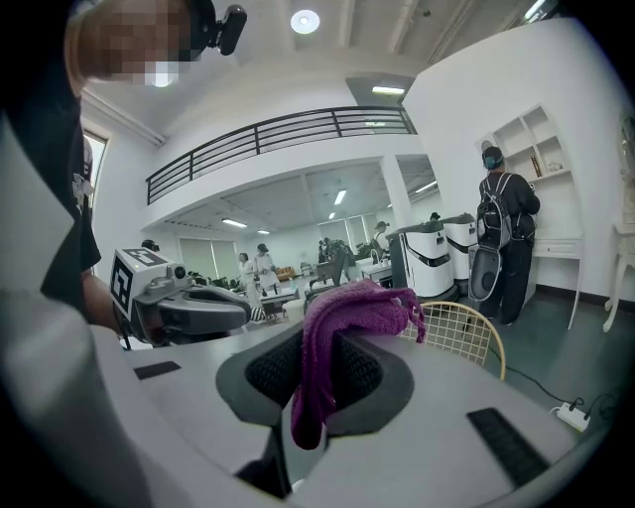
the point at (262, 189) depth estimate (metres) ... 2.948
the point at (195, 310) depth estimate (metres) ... 0.115
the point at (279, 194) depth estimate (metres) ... 3.458
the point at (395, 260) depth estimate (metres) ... 1.926
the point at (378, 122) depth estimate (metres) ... 2.391
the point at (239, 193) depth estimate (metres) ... 2.895
